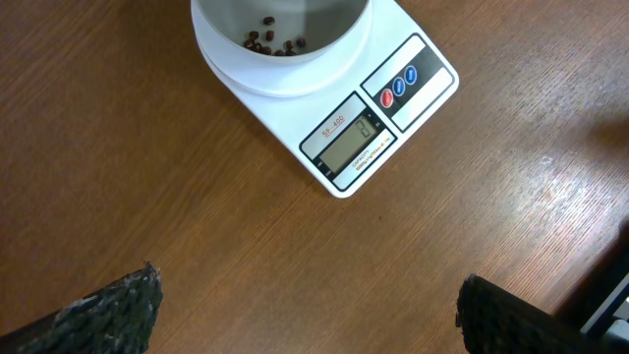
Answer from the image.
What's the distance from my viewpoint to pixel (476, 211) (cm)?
Roughly 29.5 cm.
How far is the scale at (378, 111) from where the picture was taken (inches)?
Roughly 10.8 in.
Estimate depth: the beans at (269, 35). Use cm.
Roughly 24.7 cm.
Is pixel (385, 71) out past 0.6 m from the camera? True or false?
False.
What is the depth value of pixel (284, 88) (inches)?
Roughly 10.0 in.
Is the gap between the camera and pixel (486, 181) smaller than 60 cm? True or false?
True.
